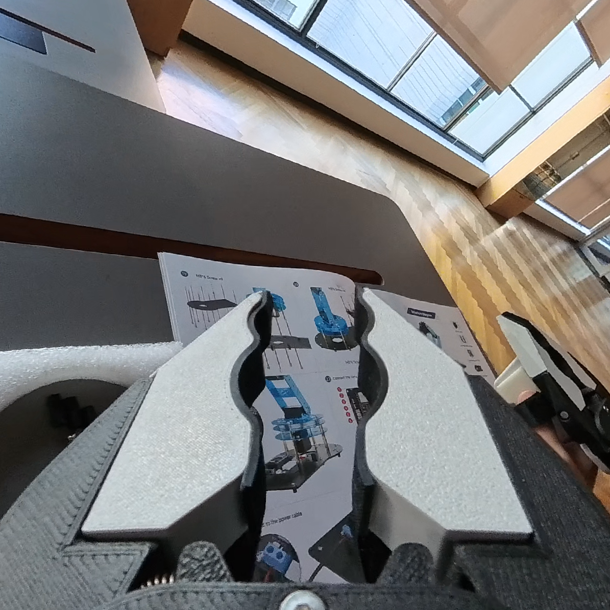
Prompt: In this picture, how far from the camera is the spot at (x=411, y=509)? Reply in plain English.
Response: The depth is 6.4 cm.

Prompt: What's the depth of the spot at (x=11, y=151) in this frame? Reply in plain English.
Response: Roughly 27.2 cm.

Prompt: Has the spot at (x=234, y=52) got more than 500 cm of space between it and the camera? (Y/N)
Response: N.

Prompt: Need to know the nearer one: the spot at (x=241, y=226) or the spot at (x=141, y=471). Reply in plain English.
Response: The closer one is the spot at (x=141, y=471).

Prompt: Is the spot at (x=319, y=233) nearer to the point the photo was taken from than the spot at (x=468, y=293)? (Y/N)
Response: Y.

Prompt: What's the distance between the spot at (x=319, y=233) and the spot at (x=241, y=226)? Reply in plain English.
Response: Straight line: 10.7 cm.

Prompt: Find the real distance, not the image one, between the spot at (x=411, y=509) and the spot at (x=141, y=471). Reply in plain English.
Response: Somewhere around 4.7 cm.

